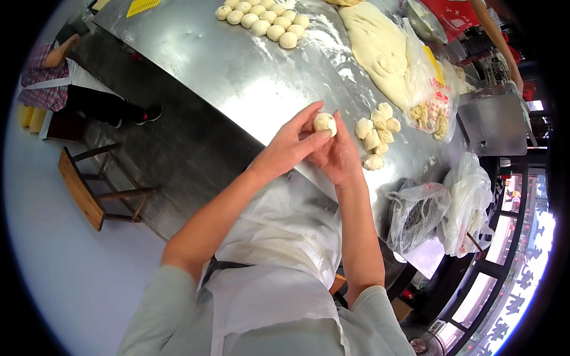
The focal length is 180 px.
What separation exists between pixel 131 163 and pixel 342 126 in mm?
1382

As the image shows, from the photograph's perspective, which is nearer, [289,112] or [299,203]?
[289,112]

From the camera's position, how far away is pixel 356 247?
31.3 centimetres

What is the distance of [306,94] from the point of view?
395 millimetres

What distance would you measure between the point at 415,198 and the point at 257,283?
16.95 inches

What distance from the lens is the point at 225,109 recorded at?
0.362m

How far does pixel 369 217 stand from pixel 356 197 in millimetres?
50

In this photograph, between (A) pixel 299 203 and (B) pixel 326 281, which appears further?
(A) pixel 299 203

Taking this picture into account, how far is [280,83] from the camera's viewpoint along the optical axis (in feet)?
1.262

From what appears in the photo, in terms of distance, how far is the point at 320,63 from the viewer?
399 mm

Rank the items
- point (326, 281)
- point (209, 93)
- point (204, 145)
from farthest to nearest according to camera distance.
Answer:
point (204, 145) > point (326, 281) > point (209, 93)

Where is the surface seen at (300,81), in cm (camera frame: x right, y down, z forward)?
(4.5, -21.5, 39.1)

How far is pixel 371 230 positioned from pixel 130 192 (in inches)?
58.20

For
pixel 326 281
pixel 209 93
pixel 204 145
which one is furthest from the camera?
pixel 204 145

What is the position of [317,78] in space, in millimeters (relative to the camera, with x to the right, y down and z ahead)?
(87, -231, 399)

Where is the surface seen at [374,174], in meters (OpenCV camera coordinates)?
(0.245, 0.003, 0.439)

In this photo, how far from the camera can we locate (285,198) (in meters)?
0.512

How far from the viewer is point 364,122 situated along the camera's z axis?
1.328 feet

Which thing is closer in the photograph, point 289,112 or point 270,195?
point 289,112

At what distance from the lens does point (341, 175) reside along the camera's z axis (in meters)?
0.320

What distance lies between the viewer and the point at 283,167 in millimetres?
279

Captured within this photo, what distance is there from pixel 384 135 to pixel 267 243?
393mm

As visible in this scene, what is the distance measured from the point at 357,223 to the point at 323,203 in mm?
304
